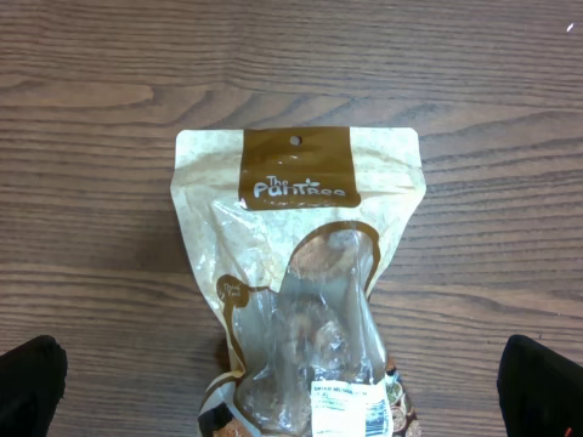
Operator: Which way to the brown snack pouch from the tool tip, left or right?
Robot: Right.
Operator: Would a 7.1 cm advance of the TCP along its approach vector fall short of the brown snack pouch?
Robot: Yes.
